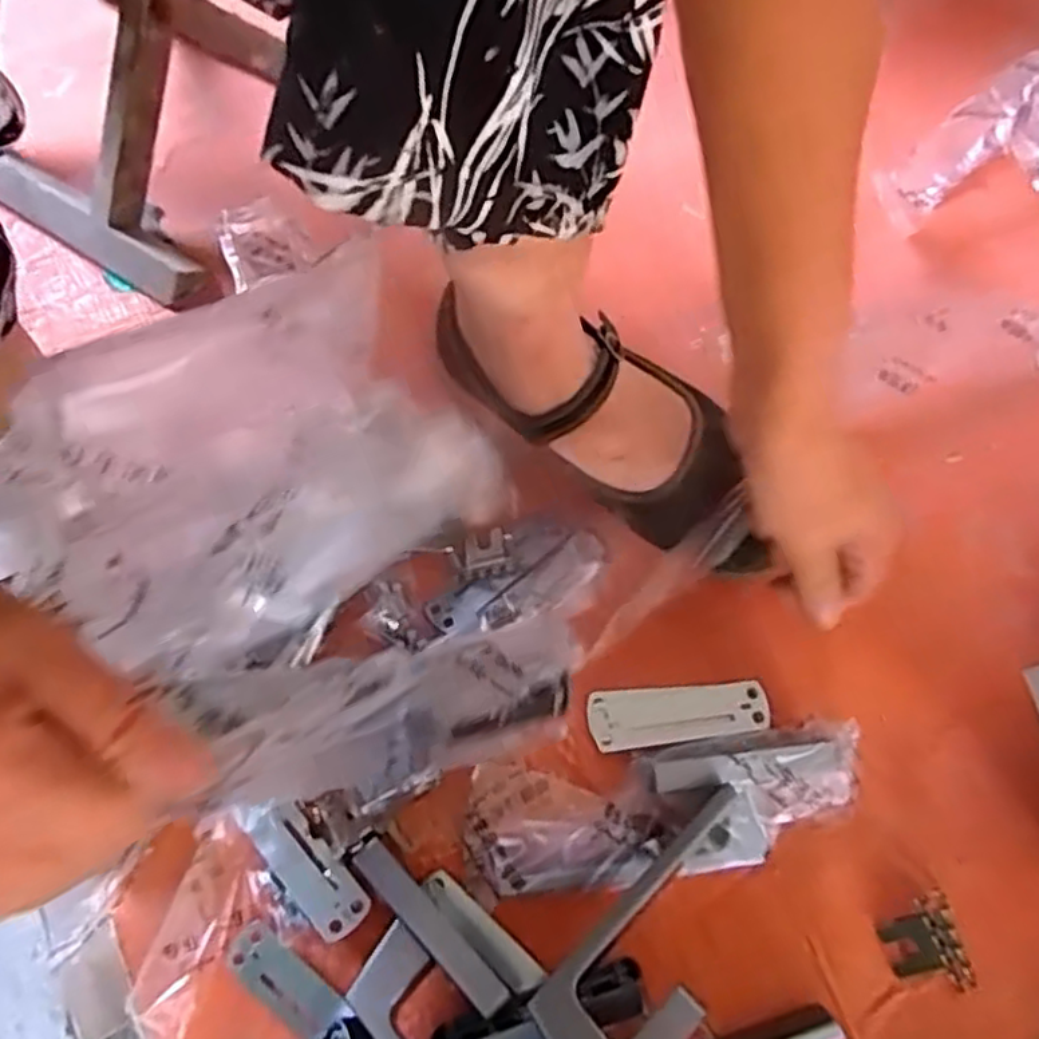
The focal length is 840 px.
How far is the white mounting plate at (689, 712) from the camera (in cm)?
45.9
